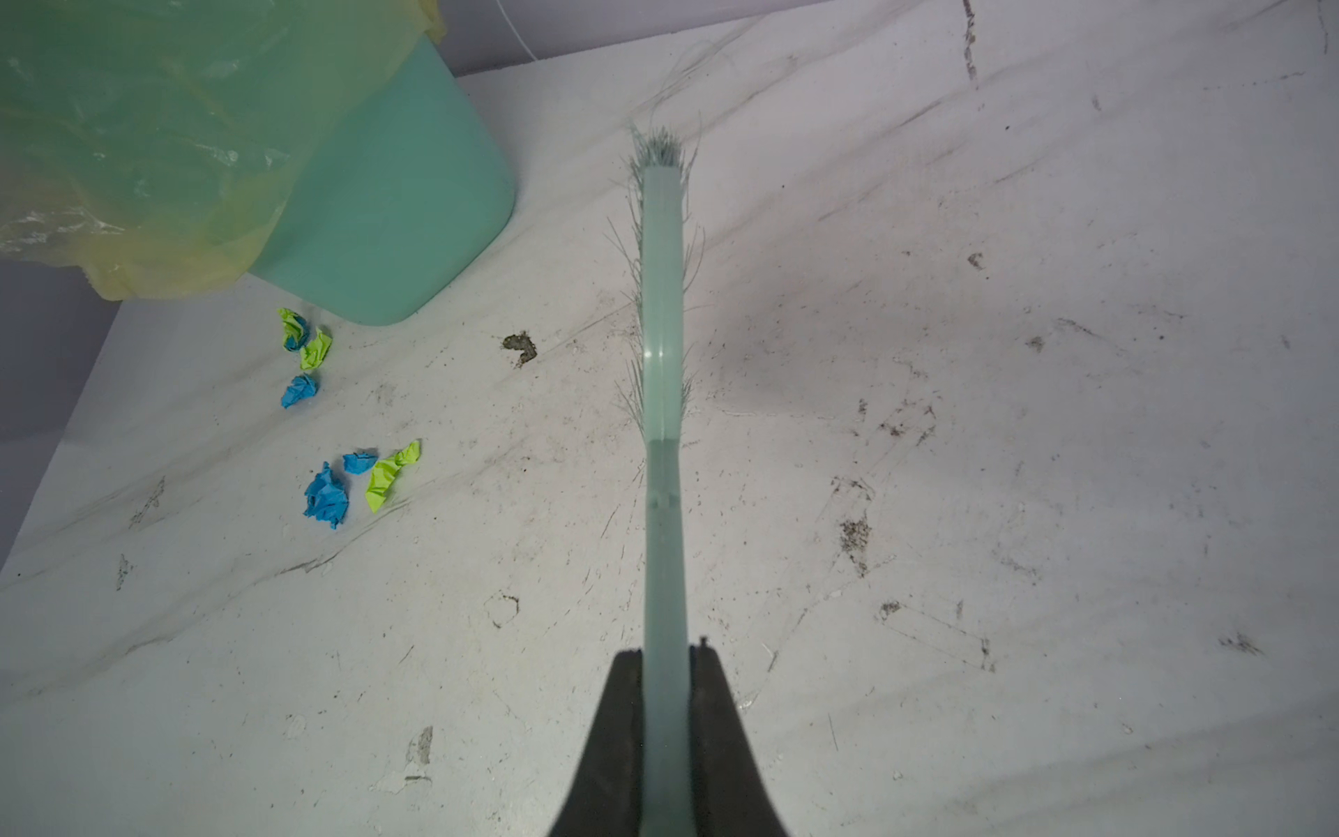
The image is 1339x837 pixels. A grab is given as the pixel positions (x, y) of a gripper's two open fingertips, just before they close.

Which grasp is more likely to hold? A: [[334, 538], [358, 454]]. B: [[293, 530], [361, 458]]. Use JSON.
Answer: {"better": "B", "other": "slips"}

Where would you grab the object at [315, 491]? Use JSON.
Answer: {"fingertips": [[314, 534], [340, 452]]}

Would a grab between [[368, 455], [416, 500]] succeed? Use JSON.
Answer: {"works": true}

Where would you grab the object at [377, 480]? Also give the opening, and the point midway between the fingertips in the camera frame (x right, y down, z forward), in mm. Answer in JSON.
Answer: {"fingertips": [[367, 469], [412, 497]], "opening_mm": 51, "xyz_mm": [-199, 54, 344]}

